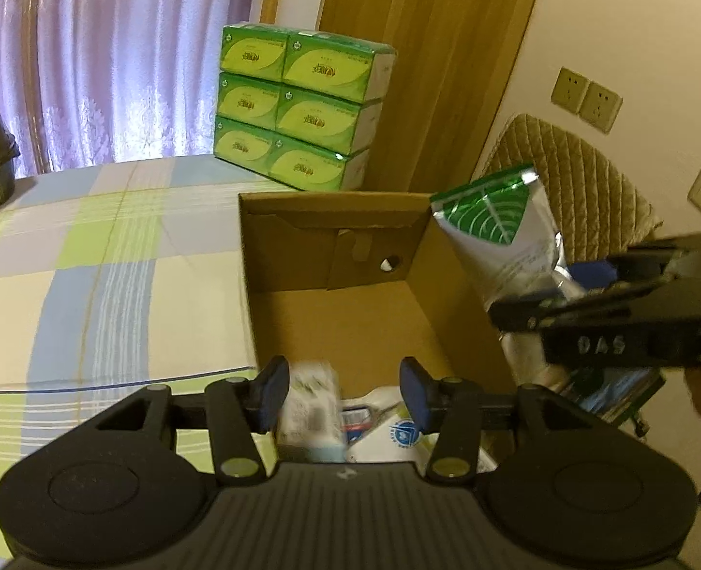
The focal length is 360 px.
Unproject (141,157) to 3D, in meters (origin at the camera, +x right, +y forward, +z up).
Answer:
(-0.895, 1.291, 0.540)

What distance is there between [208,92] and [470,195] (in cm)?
137.5

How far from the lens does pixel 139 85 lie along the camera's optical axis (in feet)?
3.51

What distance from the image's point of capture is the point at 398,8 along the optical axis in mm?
527

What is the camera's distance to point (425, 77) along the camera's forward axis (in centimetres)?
65.9

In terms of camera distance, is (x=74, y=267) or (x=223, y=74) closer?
(x=74, y=267)

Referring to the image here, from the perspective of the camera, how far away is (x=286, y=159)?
541 mm

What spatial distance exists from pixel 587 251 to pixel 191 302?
662 mm

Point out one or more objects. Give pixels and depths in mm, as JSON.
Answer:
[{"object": "pastel checked sheet", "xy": [64, 268], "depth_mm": 352}]

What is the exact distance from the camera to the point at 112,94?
1.04 m

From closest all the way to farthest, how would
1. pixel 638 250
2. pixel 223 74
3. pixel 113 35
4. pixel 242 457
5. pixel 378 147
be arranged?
pixel 242 457 → pixel 638 250 → pixel 223 74 → pixel 378 147 → pixel 113 35

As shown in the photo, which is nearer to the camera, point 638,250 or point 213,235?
point 638,250

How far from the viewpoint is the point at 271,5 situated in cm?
71.2

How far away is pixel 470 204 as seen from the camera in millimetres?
221

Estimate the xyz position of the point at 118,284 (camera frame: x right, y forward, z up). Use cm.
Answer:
(-27.1, 36.0, 0.0)

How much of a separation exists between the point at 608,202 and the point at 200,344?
687 millimetres

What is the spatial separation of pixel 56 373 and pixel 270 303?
0.25 m

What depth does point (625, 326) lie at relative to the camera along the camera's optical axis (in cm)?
10.0
